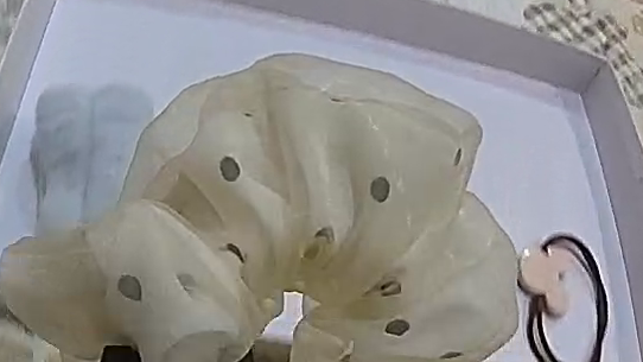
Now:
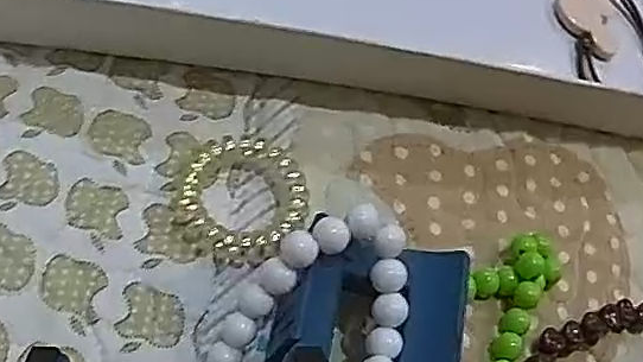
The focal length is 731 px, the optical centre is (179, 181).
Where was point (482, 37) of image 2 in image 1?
hidden
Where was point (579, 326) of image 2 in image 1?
out of view
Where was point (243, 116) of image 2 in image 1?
out of view
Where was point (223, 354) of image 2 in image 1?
out of view
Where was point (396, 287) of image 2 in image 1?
out of view
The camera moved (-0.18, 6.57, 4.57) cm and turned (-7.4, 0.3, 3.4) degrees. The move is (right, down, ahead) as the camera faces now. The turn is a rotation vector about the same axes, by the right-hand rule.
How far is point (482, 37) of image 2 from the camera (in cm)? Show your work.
In image 1: hidden, so can't triangulate
Depth ≈ 27.0 cm
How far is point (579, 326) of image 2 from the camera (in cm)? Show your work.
In image 1: out of view, so can't triangulate
Depth ≈ 21.4 cm
